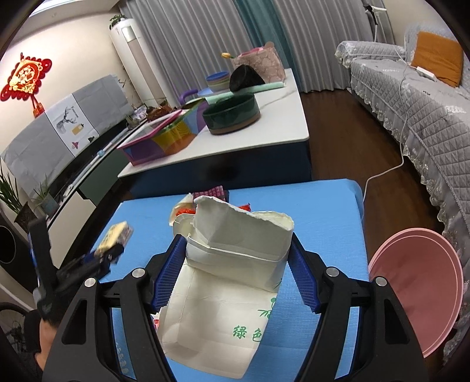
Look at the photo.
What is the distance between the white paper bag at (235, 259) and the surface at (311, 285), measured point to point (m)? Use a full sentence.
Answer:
The 3D distance between the white paper bag at (235, 259) and the surface at (311, 285) comes to 0.052 m.
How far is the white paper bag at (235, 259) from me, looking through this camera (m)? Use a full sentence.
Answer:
From where the picture was taken, the white paper bag at (235, 259) is about 0.108 m away.
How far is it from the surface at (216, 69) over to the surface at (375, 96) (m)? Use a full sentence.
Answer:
In the real scene, the surface at (216, 69) and the surface at (375, 96) are separated by 1.736 m, point to point.
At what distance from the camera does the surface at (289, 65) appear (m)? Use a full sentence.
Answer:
Along the camera's viewing axis, the surface at (289, 65) is 1.534 m out.
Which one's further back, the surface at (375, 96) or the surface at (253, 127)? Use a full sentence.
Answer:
Between the surface at (375, 96) and the surface at (253, 127), the one lying at greater depth is the surface at (375, 96).
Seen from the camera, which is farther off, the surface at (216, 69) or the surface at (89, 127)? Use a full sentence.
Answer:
Of the surface at (216, 69) and the surface at (89, 127), the more distant from the viewpoint is the surface at (216, 69).
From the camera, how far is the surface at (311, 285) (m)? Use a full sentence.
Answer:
The range from the camera to the surface at (311, 285) is 0.069 m.
